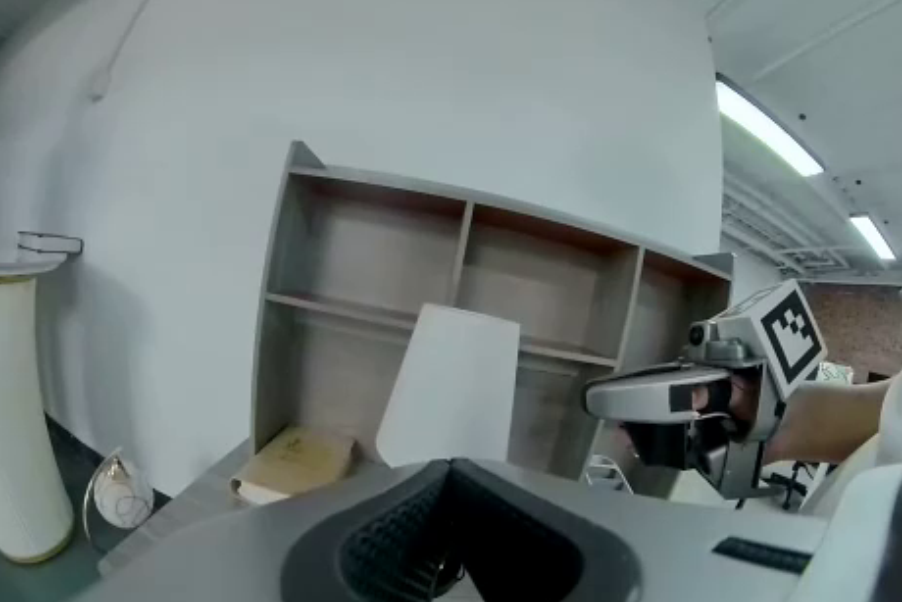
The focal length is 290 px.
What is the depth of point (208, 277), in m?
0.587
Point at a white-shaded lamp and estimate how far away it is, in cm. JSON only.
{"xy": [451, 397], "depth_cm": 29.3}
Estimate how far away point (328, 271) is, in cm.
58.9
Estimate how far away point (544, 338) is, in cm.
60.7
